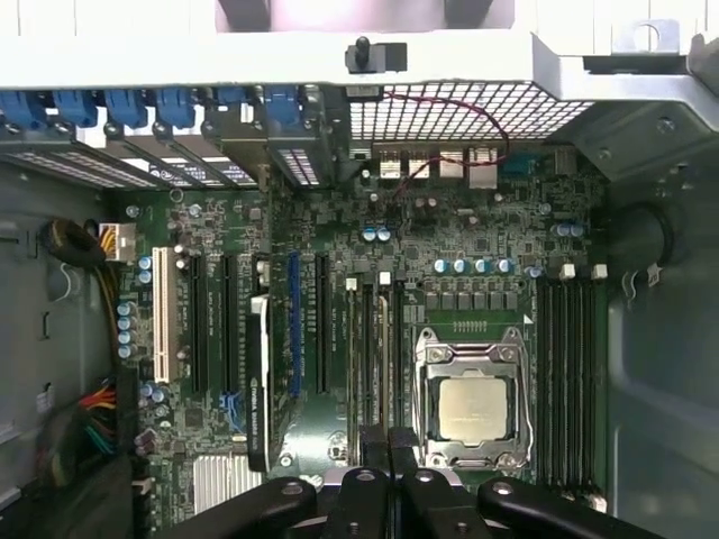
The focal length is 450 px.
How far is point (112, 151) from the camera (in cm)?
19.9
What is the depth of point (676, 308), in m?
0.23
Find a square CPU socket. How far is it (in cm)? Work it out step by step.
Pixel: (473, 410)
Opposite edges: (438, 411), (508, 411)
Size in pixels = 508 − 438 = 70 px
Real size ≈ 4.5 cm
Distance from the camera = focal length × real size ÷ size in pixels = 450 × 4.5 ÷ 70 = 28.9 cm
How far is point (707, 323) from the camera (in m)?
0.21
